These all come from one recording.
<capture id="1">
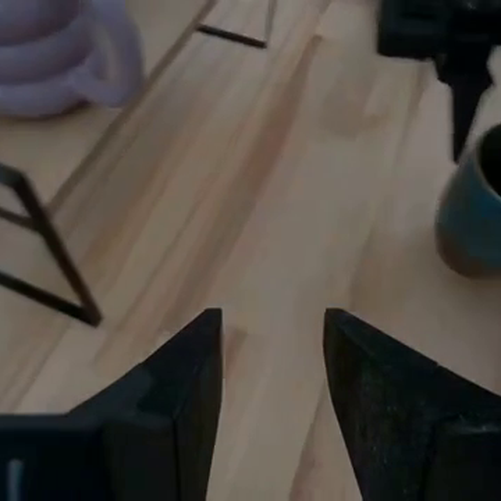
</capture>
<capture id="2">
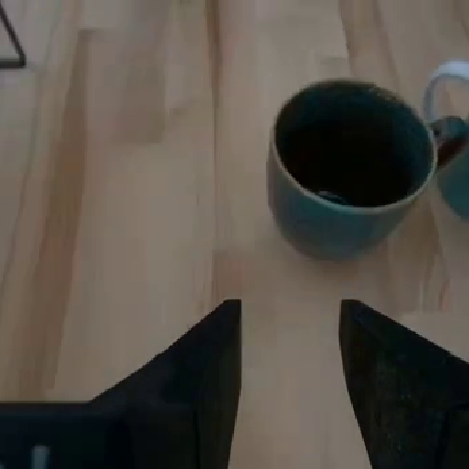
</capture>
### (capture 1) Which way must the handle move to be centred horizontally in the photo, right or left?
right

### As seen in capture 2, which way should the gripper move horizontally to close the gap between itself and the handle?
right

